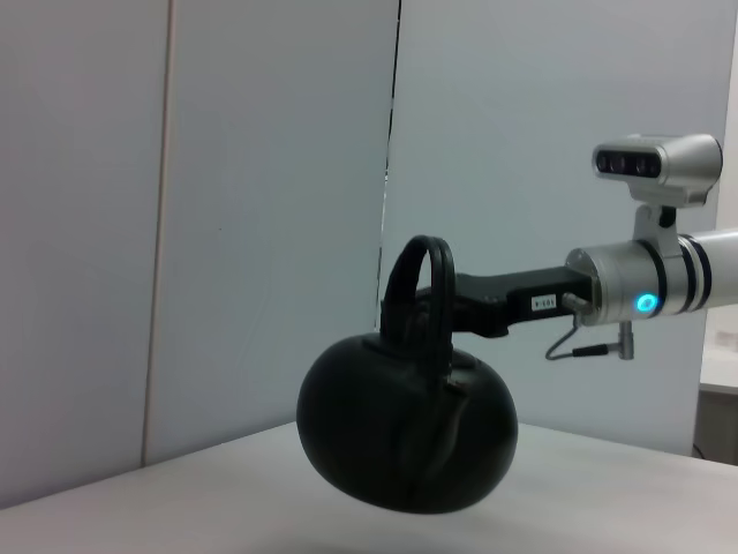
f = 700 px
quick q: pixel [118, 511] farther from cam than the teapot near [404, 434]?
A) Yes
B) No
A

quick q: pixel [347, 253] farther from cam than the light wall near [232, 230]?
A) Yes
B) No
A

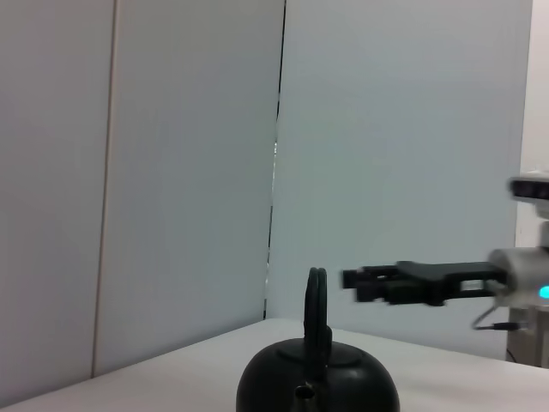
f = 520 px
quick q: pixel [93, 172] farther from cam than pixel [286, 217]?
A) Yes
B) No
B

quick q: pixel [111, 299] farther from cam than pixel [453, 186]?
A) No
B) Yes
A

